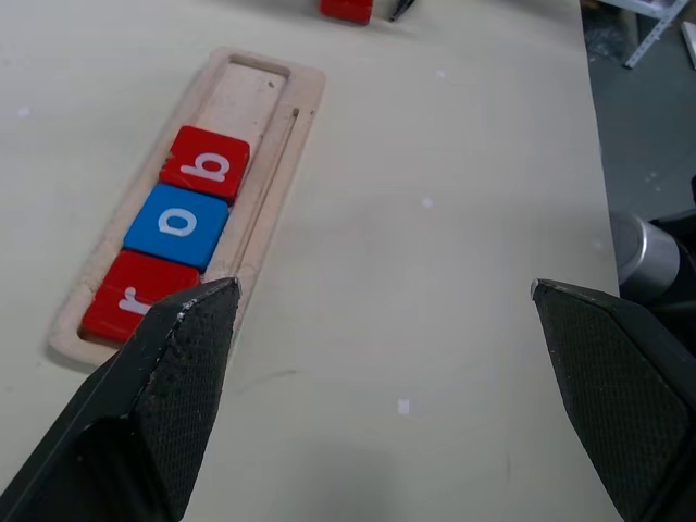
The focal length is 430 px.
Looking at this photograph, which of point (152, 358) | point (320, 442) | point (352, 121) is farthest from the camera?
point (352, 121)

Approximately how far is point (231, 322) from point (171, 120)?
13.6 centimetres

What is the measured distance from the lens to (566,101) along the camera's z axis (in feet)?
0.843

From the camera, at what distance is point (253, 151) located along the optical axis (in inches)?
7.77

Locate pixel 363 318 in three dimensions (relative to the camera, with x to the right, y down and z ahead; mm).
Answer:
(6, 22, 170)

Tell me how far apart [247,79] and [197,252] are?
0.103 m

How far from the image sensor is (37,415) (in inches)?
5.23

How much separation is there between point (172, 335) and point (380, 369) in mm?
104

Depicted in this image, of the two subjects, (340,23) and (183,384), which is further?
(340,23)

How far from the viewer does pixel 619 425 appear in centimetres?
7.1

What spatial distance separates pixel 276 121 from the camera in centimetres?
20.7

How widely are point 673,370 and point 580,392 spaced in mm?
23

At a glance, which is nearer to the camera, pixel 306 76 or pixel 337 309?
pixel 337 309

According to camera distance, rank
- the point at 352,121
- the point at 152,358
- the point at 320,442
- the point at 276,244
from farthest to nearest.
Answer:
the point at 352,121, the point at 276,244, the point at 320,442, the point at 152,358

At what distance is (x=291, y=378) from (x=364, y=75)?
0.168m

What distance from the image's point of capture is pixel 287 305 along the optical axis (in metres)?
0.167

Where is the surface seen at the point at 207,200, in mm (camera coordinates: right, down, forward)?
(-58, -25, 176)

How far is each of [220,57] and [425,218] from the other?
0.134 m

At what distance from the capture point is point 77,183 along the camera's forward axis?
6.71 inches

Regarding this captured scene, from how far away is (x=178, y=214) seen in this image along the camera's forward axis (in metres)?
0.170

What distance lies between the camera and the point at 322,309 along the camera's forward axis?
0.552 ft

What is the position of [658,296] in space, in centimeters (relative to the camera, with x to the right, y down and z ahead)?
(24.5, 2.7, 33.5)

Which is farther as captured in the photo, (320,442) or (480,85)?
(480,85)
